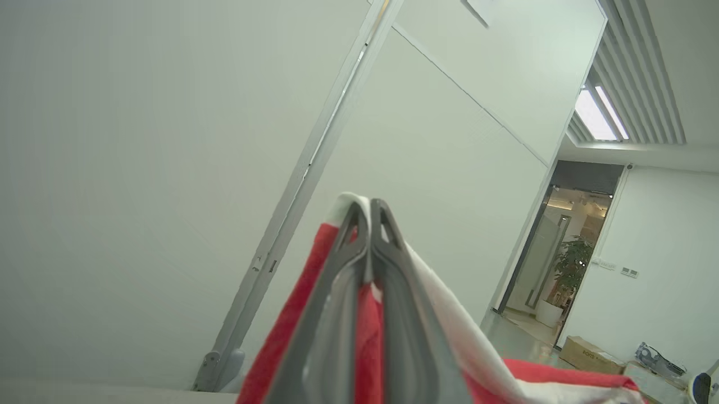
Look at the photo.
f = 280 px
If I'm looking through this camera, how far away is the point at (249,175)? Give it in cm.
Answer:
Approximately 57.2 cm.
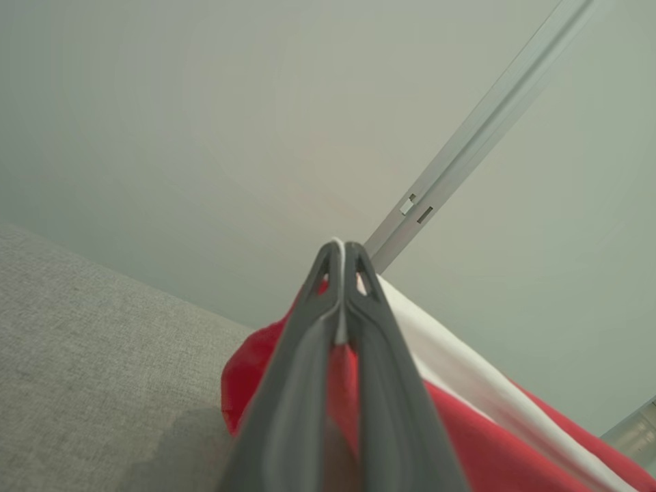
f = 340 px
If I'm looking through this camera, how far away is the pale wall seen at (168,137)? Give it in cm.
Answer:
Approximately 37.9 cm.
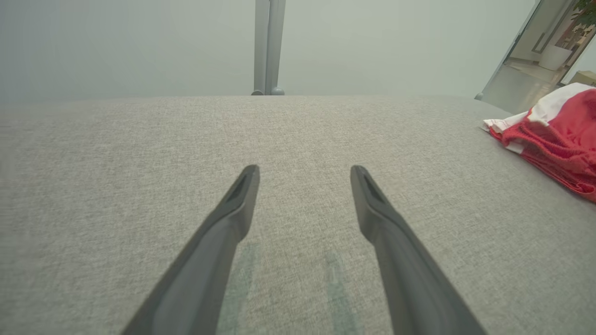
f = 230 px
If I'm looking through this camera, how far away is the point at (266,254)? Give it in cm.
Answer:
Approximately 12.7 cm.
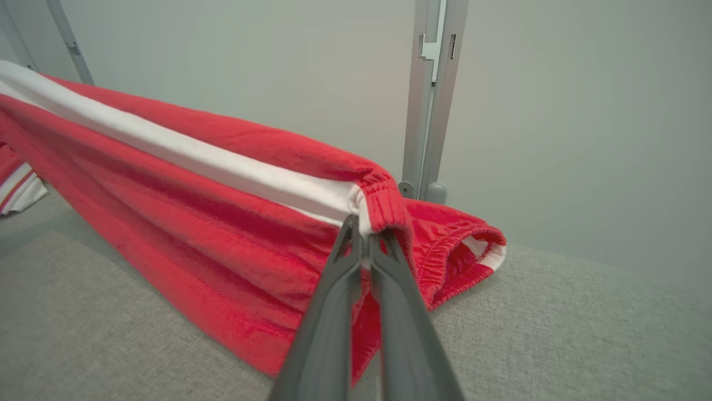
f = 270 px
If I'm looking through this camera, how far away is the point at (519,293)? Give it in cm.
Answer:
Approximately 17.9 cm.
